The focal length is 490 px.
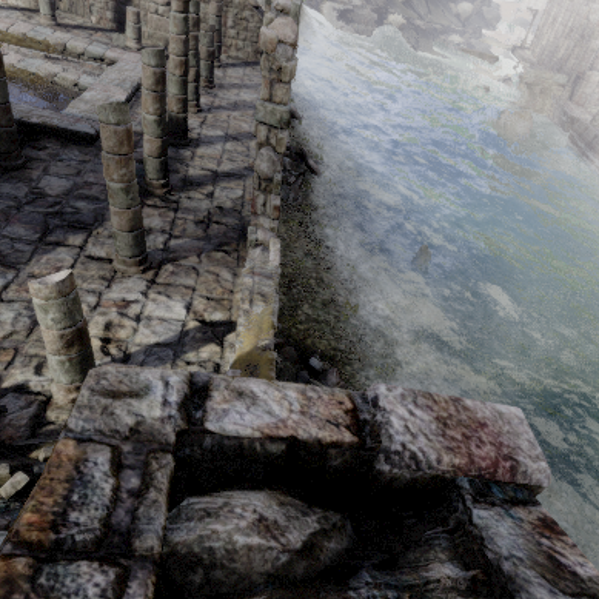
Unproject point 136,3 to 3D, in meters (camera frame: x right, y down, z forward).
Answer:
(-7.48, -13.59, 26.33)

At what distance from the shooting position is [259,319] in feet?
27.4

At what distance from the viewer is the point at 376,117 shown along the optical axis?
3697 cm

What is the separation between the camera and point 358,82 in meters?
43.1

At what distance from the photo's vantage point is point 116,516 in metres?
0.98

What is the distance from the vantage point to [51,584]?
2.64 ft

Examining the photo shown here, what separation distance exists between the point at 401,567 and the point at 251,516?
15.8 inches

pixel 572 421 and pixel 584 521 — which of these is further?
pixel 572 421

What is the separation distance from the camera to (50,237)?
1160 cm

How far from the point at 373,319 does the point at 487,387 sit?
168 inches

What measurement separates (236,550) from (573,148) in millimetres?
47092

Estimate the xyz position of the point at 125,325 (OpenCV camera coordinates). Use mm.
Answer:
(-3252, 572, 9707)

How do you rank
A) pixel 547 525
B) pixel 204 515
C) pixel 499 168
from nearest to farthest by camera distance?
pixel 204 515 < pixel 547 525 < pixel 499 168

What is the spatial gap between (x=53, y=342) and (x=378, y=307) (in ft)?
37.6

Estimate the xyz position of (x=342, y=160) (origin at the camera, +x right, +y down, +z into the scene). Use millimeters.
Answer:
(2435, -7167, 27536)

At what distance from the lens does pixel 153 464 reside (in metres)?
1.15

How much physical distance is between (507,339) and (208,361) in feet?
41.1

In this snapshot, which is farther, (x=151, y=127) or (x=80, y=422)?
(x=151, y=127)

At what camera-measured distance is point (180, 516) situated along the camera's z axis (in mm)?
1113

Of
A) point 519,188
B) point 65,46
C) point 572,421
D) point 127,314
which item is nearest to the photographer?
point 127,314

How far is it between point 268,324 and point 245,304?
71 cm

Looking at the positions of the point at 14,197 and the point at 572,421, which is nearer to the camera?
the point at 14,197

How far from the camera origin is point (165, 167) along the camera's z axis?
45.0 feet
